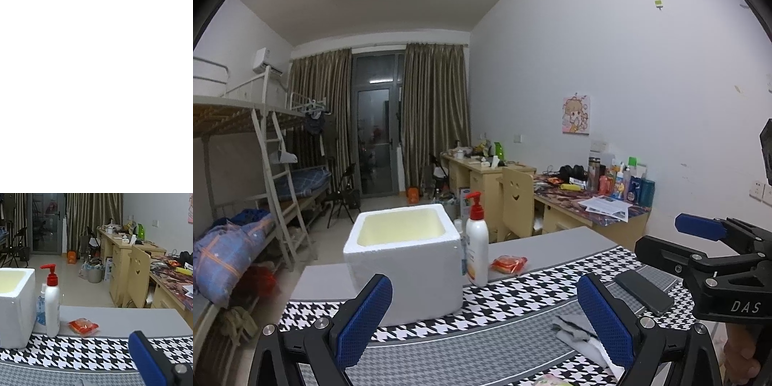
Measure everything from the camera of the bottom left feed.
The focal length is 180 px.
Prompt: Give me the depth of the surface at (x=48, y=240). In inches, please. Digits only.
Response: 152.9

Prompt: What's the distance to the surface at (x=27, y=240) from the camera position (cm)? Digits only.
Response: 376.1

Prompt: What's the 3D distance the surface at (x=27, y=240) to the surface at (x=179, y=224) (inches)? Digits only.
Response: 129.4

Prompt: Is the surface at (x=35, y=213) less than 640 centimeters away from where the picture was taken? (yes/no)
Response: Yes

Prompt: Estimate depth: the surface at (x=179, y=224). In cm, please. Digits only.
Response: 161.5

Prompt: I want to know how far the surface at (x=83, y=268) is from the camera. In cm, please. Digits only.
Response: 278.6

